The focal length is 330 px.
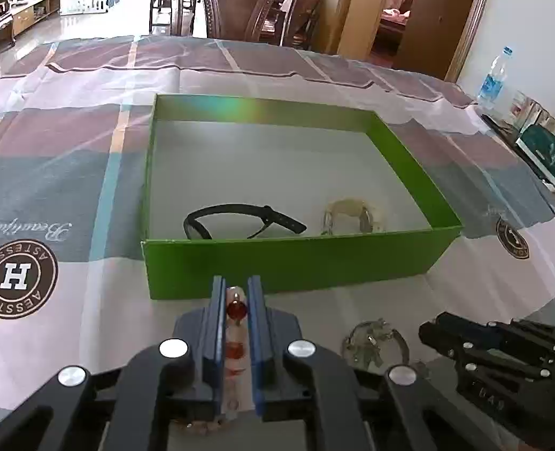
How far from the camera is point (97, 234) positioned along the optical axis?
0.868 ft

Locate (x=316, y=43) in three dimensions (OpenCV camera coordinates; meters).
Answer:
(0.353, -1.457, 2.366)

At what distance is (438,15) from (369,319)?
3.33 meters

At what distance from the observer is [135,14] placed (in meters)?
3.39

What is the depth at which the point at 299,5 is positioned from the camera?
3.040 feet

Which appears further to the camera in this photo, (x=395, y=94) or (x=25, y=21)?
(x=25, y=21)

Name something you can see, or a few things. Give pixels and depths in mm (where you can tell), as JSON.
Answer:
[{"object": "water bottle", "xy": [496, 76]}, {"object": "striped tablecloth", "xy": [20, 193], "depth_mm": 267}, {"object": "green box", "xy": [298, 261], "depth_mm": 239}, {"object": "pale bracelet", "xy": [346, 215]}, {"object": "black band", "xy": [245, 223]}]

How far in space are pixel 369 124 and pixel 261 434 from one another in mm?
377

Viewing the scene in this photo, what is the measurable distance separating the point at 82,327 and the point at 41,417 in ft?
0.61

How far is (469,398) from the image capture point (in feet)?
0.48

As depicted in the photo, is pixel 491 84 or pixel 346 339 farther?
pixel 491 84

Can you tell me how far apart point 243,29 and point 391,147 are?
0.83 metres

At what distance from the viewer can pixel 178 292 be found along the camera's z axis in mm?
237

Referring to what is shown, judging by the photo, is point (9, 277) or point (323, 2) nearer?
point (9, 277)

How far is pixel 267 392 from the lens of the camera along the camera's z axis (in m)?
0.07

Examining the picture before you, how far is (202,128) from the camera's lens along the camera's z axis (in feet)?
1.18

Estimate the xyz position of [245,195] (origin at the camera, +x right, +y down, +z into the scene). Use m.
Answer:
(-0.033, -0.031, 0.342)

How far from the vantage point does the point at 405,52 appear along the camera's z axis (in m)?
2.98
